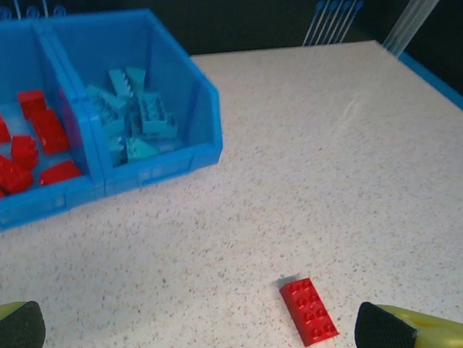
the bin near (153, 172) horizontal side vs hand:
left
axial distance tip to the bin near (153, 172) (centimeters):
28
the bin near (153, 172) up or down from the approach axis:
down
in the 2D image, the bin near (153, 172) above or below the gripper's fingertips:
above
